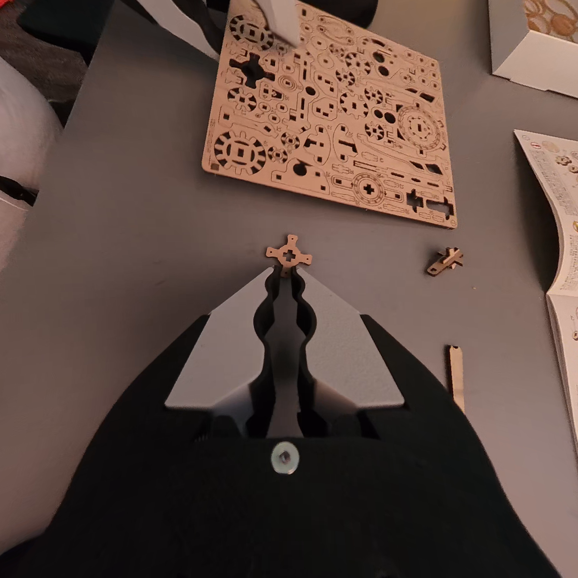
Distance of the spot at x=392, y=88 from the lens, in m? approximately 0.186 m
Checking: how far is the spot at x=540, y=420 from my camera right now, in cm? approximately 15.4 cm
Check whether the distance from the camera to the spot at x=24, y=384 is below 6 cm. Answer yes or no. no
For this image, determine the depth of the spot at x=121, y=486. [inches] approximately 1.9 in
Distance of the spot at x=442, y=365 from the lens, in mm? approximately 155 mm
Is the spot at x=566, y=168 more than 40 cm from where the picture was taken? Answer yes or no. no
